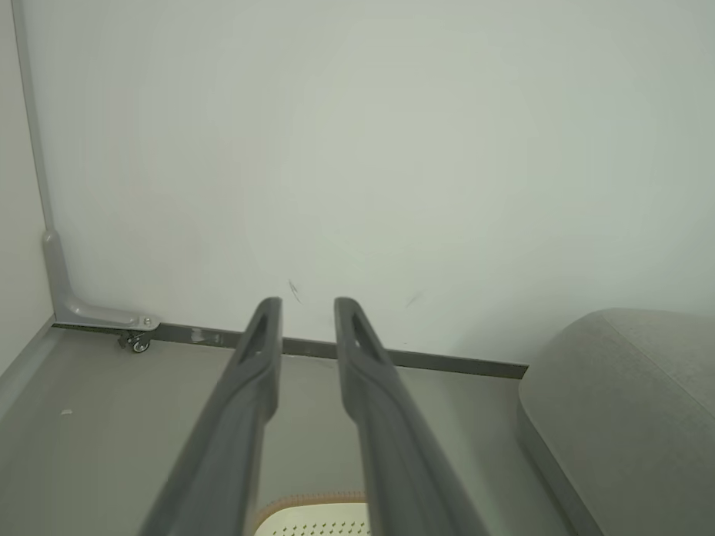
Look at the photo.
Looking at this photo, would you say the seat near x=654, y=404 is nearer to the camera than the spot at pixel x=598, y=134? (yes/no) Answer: Yes
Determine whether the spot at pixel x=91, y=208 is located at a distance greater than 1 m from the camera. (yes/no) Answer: No
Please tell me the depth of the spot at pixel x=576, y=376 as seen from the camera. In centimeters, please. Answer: Somewhere near 64.7 cm.
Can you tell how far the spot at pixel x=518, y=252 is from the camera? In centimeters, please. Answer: 83.2 cm, roughly.
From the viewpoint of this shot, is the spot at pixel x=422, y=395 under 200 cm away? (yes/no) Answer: Yes
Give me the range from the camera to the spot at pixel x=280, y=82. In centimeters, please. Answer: Around 63.1 cm.
